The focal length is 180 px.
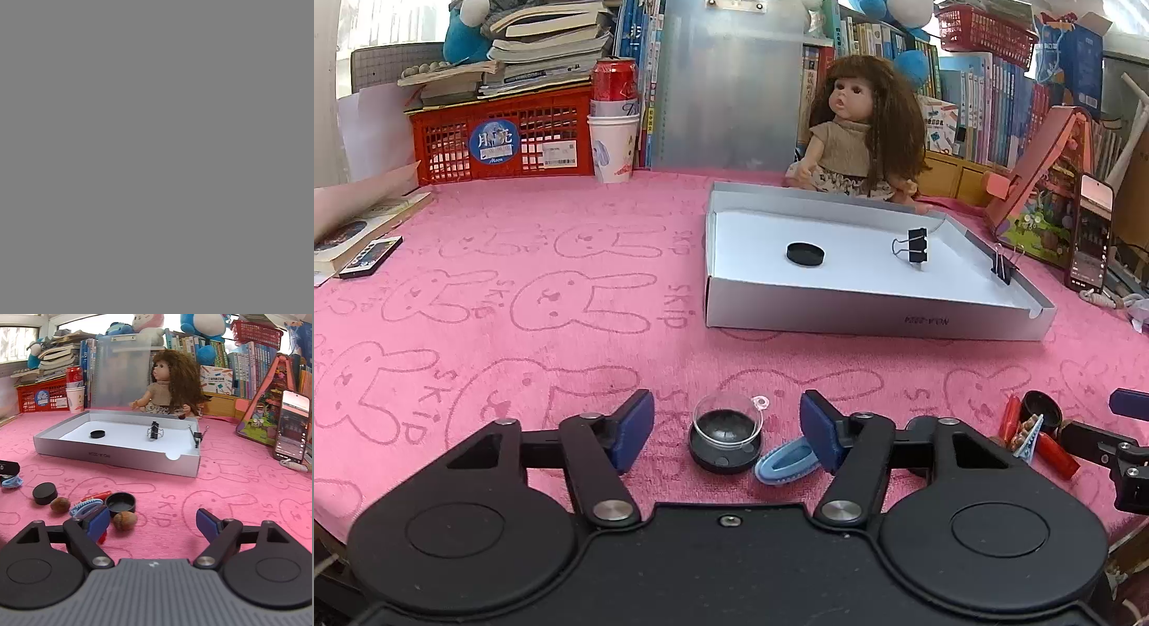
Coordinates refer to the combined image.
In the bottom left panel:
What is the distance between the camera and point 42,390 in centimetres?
64.3

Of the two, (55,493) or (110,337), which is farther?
(110,337)

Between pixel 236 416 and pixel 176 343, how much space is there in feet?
1.19

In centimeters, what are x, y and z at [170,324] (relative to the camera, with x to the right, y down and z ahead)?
(6.2, -60.8, 56.3)

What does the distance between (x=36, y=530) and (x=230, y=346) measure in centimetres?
84.4

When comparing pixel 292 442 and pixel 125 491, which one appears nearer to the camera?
pixel 125 491

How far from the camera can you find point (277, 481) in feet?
0.84

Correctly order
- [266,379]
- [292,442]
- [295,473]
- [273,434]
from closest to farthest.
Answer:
[295,473]
[292,442]
[266,379]
[273,434]

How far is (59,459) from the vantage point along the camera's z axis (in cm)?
28.0

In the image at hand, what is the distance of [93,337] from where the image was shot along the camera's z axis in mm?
564

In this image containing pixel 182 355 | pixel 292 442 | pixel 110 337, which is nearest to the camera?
pixel 292 442

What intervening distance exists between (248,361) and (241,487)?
20.93 inches

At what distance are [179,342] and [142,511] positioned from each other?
2.152 feet

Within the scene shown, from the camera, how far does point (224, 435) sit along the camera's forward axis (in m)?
0.45

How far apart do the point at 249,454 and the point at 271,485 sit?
0.12 m

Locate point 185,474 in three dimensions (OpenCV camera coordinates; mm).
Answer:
(43, 7, 256)

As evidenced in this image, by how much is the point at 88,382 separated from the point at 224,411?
1.770ft

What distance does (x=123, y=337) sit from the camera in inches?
21.39

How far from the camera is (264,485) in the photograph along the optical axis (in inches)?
9.76

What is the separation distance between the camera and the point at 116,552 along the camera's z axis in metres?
0.14

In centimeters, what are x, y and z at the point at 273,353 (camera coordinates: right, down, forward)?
(45.3, -44.4, 46.7)

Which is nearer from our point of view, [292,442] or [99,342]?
[292,442]

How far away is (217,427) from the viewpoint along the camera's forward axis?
50.9 centimetres
